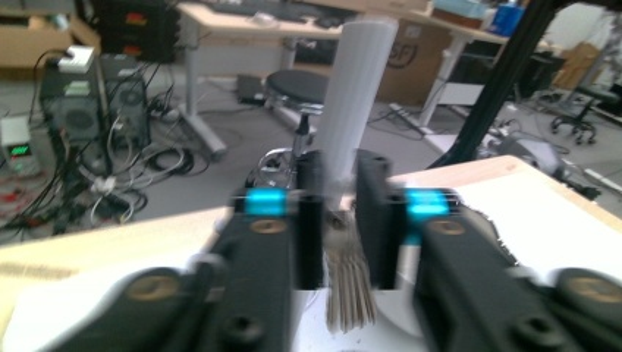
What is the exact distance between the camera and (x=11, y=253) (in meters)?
0.298

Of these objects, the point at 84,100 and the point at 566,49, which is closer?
the point at 84,100

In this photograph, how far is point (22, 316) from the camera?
25.1cm

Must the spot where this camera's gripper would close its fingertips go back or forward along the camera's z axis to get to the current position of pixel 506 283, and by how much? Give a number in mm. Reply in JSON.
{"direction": "back", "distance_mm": 58}

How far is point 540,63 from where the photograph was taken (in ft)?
12.008

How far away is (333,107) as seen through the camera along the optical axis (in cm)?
11.1

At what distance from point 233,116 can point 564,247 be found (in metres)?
1.850

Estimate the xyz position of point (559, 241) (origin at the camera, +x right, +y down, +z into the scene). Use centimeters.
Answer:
(38.1, 10.0, 48.4)

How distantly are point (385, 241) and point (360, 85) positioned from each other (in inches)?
2.19

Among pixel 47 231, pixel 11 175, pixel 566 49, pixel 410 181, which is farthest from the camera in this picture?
pixel 566 49

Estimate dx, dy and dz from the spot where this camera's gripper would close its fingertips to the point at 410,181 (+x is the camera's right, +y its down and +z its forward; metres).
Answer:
(0.172, 0.002, 0.474)

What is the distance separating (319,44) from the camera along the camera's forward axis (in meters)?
1.977

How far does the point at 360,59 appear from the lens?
113 millimetres

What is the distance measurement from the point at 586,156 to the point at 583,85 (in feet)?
3.209

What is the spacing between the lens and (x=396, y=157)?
2055 mm

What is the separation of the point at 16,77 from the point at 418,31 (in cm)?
264.9

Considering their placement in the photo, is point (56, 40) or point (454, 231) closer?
point (454, 231)

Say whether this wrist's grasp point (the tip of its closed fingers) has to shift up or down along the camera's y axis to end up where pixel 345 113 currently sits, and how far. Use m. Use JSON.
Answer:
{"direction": "up", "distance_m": 0.029}

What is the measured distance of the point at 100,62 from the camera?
1.427 m

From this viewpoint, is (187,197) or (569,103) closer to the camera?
(187,197)

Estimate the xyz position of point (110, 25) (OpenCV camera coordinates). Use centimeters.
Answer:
(-142.5, -107.0, 224.3)

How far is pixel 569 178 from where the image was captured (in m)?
2.055

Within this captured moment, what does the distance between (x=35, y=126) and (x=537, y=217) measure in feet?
5.595

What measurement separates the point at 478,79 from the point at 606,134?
223.7 cm

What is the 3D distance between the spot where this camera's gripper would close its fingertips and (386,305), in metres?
0.192

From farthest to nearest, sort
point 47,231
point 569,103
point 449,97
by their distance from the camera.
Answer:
1. point 569,103
2. point 449,97
3. point 47,231

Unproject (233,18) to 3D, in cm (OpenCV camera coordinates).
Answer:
(-31.9, -65.0, 130.5)
